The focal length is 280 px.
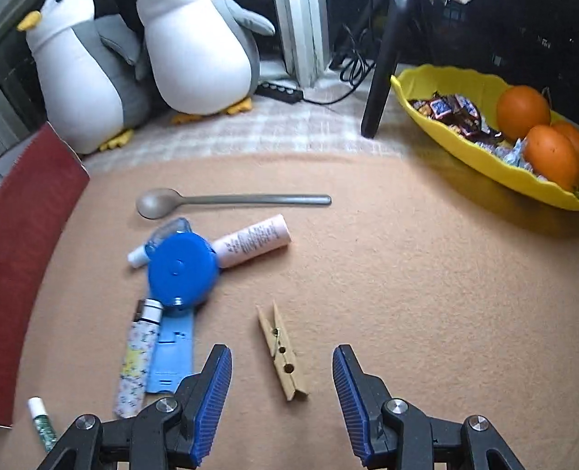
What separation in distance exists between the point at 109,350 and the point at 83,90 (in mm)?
314

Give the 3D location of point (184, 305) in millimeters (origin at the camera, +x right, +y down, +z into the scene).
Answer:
(-65, 42, 162)

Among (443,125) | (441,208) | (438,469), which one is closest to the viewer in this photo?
(438,469)

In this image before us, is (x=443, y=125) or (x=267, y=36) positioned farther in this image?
(x=267, y=36)

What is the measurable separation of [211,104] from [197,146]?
0.186ft

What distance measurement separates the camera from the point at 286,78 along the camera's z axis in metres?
0.352

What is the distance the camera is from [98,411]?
0.452ft

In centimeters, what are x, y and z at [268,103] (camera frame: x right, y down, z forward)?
(-2.4, -16.3, 32.2)

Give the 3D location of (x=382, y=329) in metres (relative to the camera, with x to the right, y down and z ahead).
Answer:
(0.057, 0.055, 0.157)

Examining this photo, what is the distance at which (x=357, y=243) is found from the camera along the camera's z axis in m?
0.193

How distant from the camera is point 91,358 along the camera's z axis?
162mm

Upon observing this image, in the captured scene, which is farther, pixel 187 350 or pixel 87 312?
pixel 87 312

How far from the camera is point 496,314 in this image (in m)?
0.150

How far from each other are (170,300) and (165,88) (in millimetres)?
255

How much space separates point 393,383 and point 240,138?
260mm

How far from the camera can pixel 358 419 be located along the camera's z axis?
69 mm

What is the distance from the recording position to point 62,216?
24.7 cm

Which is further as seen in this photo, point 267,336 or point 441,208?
point 441,208

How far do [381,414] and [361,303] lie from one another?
10.2cm

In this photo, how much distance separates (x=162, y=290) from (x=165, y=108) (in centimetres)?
32.2

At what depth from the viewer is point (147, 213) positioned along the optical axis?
0.222m

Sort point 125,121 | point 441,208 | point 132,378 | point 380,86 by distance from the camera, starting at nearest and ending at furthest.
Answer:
point 132,378 < point 441,208 < point 380,86 < point 125,121

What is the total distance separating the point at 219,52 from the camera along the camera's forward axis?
250 mm
